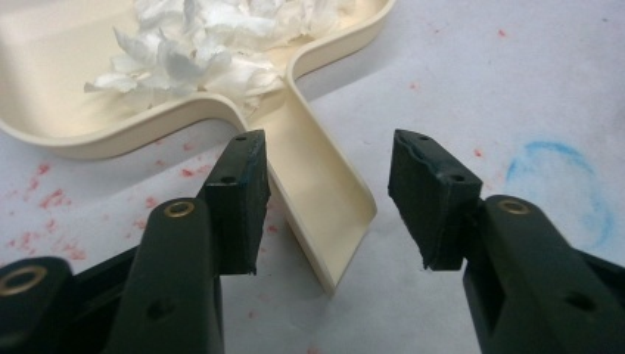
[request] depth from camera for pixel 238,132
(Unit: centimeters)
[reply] 13.4 centimeters
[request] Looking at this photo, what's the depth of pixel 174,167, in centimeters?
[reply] 12.7 centimeters
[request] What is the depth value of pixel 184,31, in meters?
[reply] 0.121 meters
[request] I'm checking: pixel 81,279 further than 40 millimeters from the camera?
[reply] yes
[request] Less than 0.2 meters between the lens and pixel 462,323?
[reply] yes
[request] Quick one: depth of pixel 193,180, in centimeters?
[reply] 12.6 centimeters
